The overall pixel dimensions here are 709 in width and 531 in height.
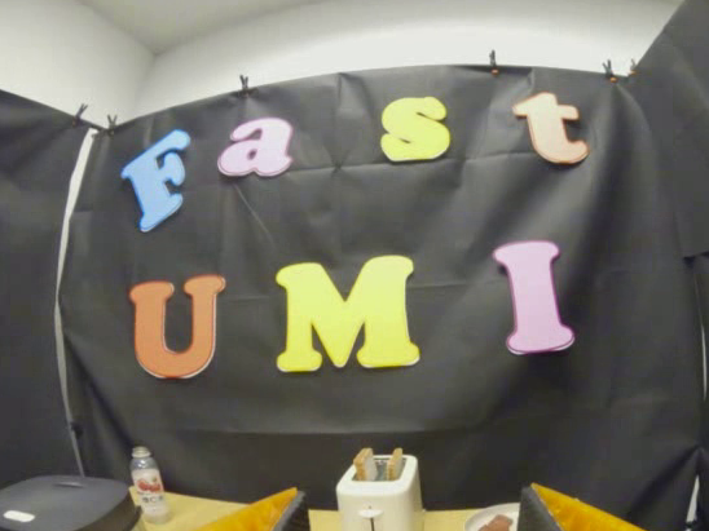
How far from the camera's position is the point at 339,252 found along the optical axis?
3.576 ft

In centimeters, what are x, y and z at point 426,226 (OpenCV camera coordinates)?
(18.5, -11.8, 107.4)

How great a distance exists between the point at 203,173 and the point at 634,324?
1.269 m

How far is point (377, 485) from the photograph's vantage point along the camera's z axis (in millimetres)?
565

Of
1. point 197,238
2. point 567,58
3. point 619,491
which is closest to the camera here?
point 619,491

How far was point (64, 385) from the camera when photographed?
2.962 ft

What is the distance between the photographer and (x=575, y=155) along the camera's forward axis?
1.044 meters

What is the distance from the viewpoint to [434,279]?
3.334 ft

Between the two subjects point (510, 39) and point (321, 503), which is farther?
point (510, 39)

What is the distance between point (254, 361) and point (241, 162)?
0.643 metres

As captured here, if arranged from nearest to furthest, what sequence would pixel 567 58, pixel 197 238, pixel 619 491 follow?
pixel 619 491 < pixel 197 238 < pixel 567 58

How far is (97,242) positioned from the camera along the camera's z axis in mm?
1109

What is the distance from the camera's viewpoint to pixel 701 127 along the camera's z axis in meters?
0.755

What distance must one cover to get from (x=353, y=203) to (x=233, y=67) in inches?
45.61

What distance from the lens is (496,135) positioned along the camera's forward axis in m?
1.120

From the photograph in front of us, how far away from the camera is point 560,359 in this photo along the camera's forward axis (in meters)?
0.863

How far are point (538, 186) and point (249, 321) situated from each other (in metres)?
0.871

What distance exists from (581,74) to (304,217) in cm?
110.4

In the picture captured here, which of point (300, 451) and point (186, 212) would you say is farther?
point (186, 212)

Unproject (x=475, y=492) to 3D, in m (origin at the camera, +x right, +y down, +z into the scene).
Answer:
(0.277, 0.606, 0.808)

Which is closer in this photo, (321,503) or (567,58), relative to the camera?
(321,503)

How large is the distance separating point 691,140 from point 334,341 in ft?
3.814

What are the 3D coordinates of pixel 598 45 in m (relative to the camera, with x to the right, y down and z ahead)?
(0.940, -1.117, 1.284)
